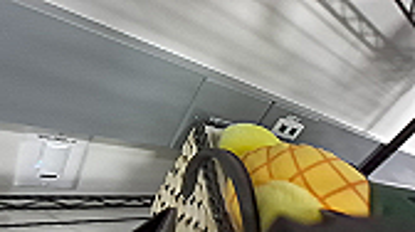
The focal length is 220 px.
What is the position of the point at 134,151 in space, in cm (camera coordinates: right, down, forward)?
(-11.7, 5.0, 37.0)

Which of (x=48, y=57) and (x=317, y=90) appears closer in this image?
(x=48, y=57)

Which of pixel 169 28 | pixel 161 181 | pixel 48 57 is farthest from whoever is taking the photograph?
pixel 161 181

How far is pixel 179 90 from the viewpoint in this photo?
0.278 meters

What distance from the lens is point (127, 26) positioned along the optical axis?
0.252 metres

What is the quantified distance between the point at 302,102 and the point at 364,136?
21.2 centimetres

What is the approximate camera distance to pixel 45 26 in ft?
0.637

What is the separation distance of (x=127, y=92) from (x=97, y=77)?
3.5cm

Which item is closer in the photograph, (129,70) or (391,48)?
(129,70)

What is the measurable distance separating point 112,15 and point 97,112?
4.28 inches

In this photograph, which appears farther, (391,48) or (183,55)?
(391,48)

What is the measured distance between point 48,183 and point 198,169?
0.853 feet

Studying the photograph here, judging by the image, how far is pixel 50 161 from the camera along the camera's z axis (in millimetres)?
316

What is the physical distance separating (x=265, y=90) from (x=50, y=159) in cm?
35.5

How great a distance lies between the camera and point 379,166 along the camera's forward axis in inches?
23.10

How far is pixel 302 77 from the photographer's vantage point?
1.340 feet

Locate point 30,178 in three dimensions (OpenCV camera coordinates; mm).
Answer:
(-256, 84, 324)

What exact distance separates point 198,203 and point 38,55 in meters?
0.212

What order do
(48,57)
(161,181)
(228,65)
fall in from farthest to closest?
(161,181) → (228,65) → (48,57)

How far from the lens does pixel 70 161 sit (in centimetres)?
33.0

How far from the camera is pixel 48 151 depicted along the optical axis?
306 mm

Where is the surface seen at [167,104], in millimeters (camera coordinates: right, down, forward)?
(-49, -22, 284)

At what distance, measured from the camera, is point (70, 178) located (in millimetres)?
349
